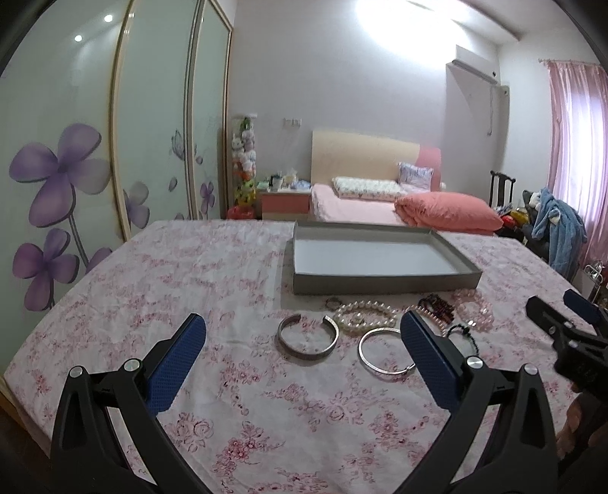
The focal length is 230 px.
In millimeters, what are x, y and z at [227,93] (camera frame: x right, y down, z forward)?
(-782, -1576, 1936)

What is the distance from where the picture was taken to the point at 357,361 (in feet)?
0.721

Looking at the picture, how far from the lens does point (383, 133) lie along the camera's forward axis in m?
2.180

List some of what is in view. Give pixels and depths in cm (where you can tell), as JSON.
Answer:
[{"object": "thin bangle", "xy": [383, 352]}, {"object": "rigid open steel cuff", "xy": [307, 338], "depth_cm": 24.9}]

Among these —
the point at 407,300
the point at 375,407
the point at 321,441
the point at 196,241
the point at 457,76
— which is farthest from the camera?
the point at 457,76

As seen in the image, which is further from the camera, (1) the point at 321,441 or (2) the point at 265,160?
(2) the point at 265,160

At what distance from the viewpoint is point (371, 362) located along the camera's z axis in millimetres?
218

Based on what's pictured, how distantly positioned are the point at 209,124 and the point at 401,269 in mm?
1950

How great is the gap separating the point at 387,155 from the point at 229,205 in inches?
69.27

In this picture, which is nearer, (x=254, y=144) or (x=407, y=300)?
(x=407, y=300)

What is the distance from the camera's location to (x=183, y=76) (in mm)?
1098

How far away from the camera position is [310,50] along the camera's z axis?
5.848 feet

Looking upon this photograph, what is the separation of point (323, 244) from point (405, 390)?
1.067 ft

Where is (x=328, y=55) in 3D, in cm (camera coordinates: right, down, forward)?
(25.9, -198.0, 181.1)

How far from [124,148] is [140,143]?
13.7 centimetres

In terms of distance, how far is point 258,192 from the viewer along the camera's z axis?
7.001 feet

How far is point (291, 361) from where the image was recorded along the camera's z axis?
0.219 metres

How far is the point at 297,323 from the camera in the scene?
27.2 centimetres
